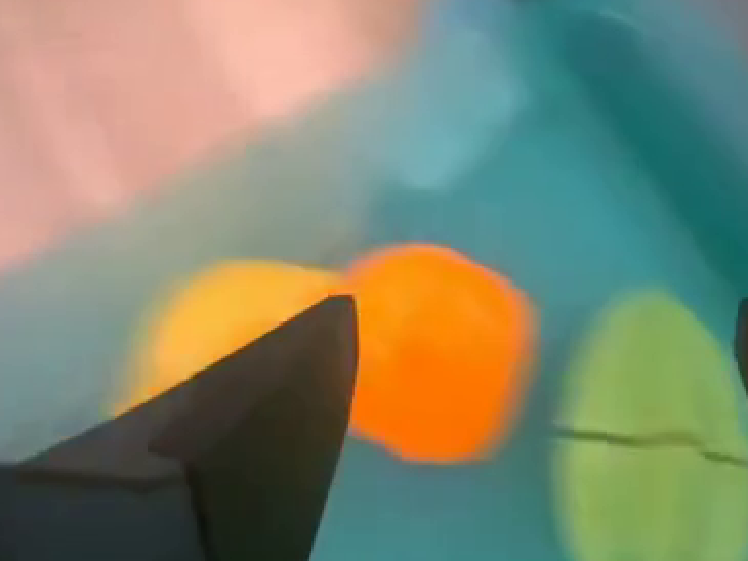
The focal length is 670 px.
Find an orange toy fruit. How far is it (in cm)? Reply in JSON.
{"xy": [445, 316], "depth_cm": 15.9}
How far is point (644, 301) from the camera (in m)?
0.187
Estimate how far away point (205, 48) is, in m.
0.226
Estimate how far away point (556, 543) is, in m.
0.187
